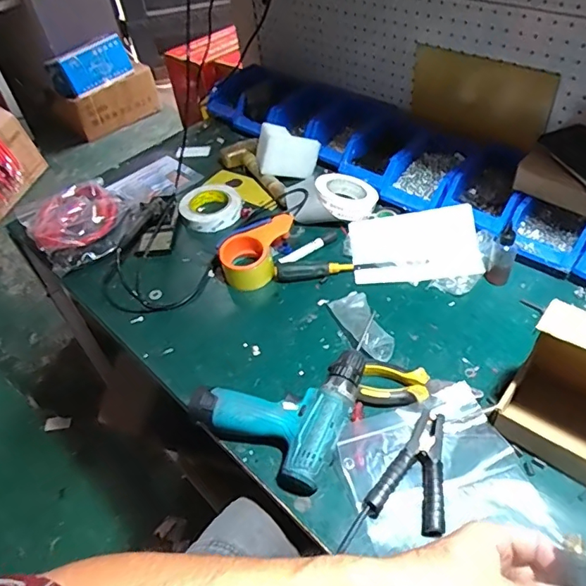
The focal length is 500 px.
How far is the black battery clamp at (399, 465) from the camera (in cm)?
57.7
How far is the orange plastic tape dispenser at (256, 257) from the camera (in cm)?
84.5
